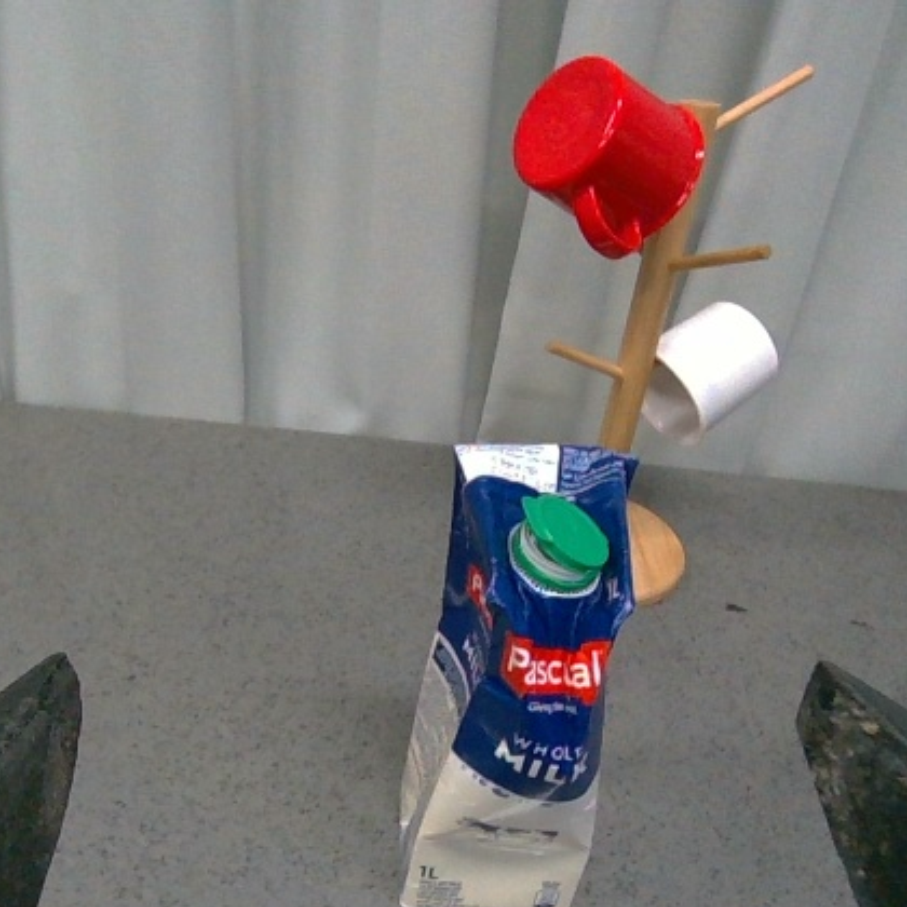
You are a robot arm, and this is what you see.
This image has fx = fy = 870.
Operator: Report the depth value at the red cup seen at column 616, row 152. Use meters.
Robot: It's about 0.404 meters away.
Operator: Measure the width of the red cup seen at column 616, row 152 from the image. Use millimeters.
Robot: Roughly 92 millimeters.
